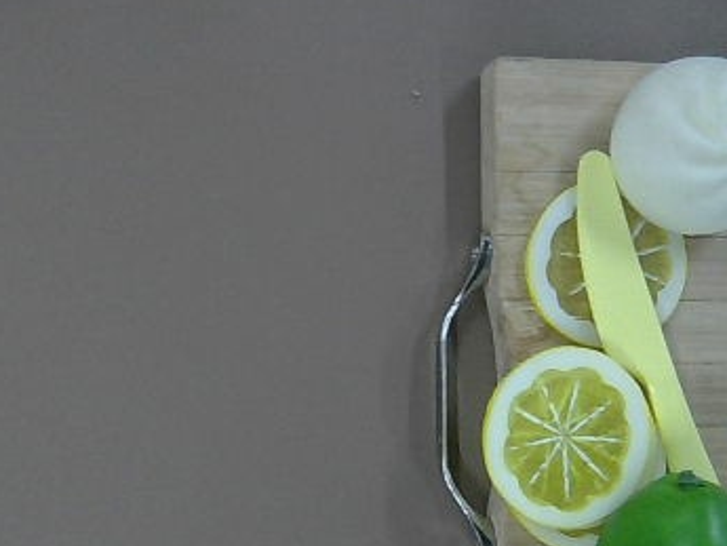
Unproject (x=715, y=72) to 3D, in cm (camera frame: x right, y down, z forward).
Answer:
(11.4, -6.5, 32.7)

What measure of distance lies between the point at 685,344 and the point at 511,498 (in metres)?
0.09

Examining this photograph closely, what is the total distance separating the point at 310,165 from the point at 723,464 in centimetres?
18.1

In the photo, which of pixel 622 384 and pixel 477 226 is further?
pixel 477 226

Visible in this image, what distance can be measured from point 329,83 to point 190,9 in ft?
0.18

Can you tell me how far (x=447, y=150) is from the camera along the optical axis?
358 mm

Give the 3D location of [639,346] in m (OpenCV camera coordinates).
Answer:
(0.094, 0.025, 0.338)

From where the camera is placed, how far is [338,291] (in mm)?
345

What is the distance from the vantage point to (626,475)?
32.6 centimetres

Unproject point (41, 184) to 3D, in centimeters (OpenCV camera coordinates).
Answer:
(-10.9, -3.0, 33.0)

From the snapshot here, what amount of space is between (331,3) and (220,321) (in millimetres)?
121

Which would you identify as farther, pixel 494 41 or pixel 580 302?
pixel 494 41

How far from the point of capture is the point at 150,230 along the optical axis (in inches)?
13.19

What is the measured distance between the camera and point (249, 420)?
13.19 inches

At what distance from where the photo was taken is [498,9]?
0.37m

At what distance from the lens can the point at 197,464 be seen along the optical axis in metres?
0.33

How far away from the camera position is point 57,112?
13.11 inches

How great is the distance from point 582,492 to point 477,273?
0.08m

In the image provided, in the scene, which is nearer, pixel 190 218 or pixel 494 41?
pixel 190 218

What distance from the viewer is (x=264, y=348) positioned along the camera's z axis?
1.110ft

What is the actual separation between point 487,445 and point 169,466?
4.21 inches
